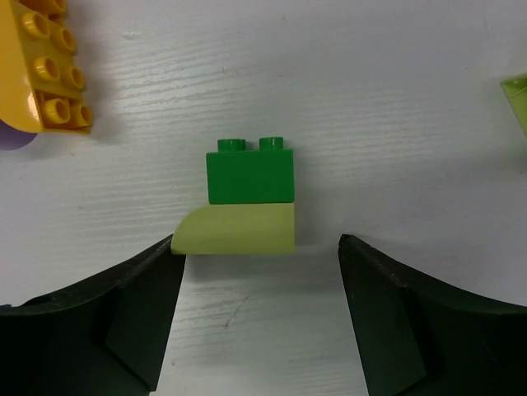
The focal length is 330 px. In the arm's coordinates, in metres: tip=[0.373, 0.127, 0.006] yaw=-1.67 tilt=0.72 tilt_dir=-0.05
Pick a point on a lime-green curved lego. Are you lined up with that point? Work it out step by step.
Lime-green curved lego: at (257, 228)
Spot straight below the gripper: (260, 242)
Offset right in the image ≈ 0.001 m
Offset up in the image ≈ 0.013 m
Image right, in the arm's axes = (cos(yaw), sin(yaw)) = (cos(-1.67), sin(-1.67)) = (-0.099, -0.995)
Image up, in the arm's axes = (-sin(yaw), cos(yaw)) = (0.995, -0.099)
Move = offset right × image right + offset up × image up = 0.001 × (-0.099, -0.995) + 0.013 × (0.995, -0.099) = (0.013, -0.002) m
New position = tip + move = (0.373, 0.127) + (0.013, -0.002) = (0.386, 0.125) m
Distance to move = √(0.013² + (-0.002)²) = 0.013 m
Lined up (within 0.02 m)? 0.013 < 0.02, so yes
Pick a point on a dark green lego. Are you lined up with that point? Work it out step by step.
Dark green lego: at (242, 175)
Spot straight below the gripper: (260, 242)
Offset right in the image ≈ -0.005 m
Offset up in the image ≈ 0.033 m
Image right, in the arm's axes = (cos(yaw), sin(yaw)) = (cos(-1.67), sin(-1.67)) = (-0.099, -0.995)
Image up, in the arm's axes = (-sin(yaw), cos(yaw)) = (0.995, -0.099)
Move = offset right × image right + offset up × image up = -0.005 × (-0.099, -0.995) + 0.033 × (0.995, -0.099) = (0.033, 0.002) m
New position = tip + move = (0.373, 0.127) + (0.033, 0.002) = (0.406, 0.129) m
Distance to move = √(0.033² + 0.002²) = 0.033 m
Lined up (within 0.02 m)? 0.033 ≥ 0.02, so no
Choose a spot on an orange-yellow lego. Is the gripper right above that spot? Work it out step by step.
Orange-yellow lego: at (41, 80)
Spot straight below the gripper: (260, 242)
Offset right in the image ≈ -0.081 m
Offset up in the image ≈ 0.068 m
Image right, in the arm's axes = (cos(yaw), sin(yaw)) = (cos(-1.67), sin(-1.67)) = (-0.099, -0.995)
Image up, in the arm's axes = (-sin(yaw), cos(yaw)) = (0.995, -0.099)
Move = offset right × image right + offset up × image up = -0.081 × (-0.099, -0.995) + 0.068 × (0.995, -0.099) = (0.076, 0.074) m
New position = tip + move = (0.373, 0.127) + (0.076, 0.074) = (0.449, 0.201) m
Distance to move = √(0.076² + 0.074²) = 0.106 m
Lined up (within 0.02 m)? 0.106 ≥ 0.02, so no
